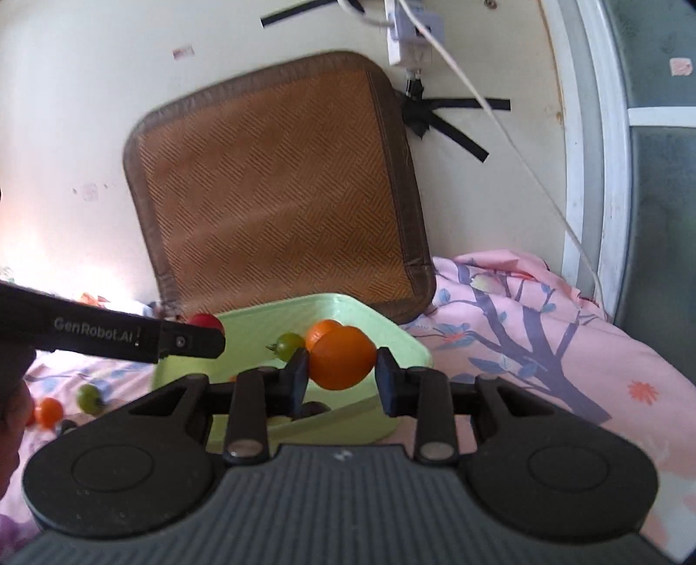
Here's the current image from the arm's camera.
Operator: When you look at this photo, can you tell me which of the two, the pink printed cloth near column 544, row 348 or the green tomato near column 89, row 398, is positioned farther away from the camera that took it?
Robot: The pink printed cloth lies farther out.
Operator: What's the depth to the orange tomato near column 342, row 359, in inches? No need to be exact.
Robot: Its depth is about 5 inches.
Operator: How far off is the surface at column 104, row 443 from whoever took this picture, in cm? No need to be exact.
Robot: The surface at column 104, row 443 sits about 5 centimetres away.
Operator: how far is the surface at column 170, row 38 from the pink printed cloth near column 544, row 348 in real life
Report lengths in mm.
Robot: Somewhere around 609 millimetres.
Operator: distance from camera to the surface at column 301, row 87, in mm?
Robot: It's roughly 348 millimetres from the lens.
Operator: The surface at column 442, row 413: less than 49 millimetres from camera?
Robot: No.
